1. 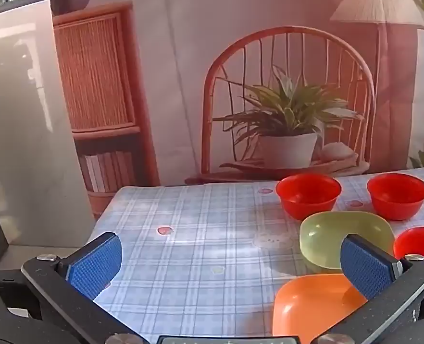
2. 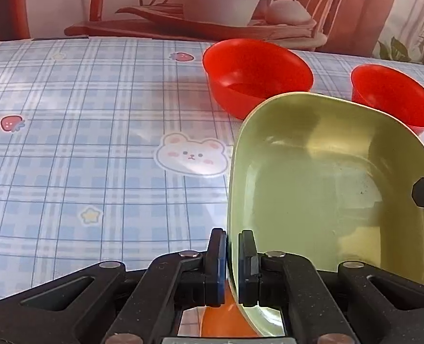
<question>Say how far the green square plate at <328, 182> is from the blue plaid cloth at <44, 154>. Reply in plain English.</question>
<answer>It's about 9.9 inches.</answer>
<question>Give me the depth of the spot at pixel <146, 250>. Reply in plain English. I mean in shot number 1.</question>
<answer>23.2 inches from the camera.</answer>
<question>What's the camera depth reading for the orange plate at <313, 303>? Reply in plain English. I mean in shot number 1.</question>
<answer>The depth is 17.3 inches.</answer>
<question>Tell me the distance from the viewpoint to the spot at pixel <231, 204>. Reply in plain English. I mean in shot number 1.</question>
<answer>27.8 inches or so.</answer>
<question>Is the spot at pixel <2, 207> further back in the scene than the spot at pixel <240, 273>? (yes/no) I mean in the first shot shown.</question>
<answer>yes</answer>
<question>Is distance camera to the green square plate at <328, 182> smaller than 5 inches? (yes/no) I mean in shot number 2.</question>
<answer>no</answer>
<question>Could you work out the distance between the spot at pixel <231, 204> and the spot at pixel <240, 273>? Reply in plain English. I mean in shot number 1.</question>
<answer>Looks like 8.2 inches.</answer>
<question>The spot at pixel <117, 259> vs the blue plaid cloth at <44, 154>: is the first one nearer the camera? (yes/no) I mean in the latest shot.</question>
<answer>yes</answer>
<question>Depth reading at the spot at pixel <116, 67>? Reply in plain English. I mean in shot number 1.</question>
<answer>Its depth is about 30.6 inches.</answer>
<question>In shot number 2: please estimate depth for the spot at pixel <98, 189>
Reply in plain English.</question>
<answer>Depth: 11.7 inches.</answer>
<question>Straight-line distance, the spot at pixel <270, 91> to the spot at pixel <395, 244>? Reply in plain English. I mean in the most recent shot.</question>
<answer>It comes to 10.1 inches.</answer>
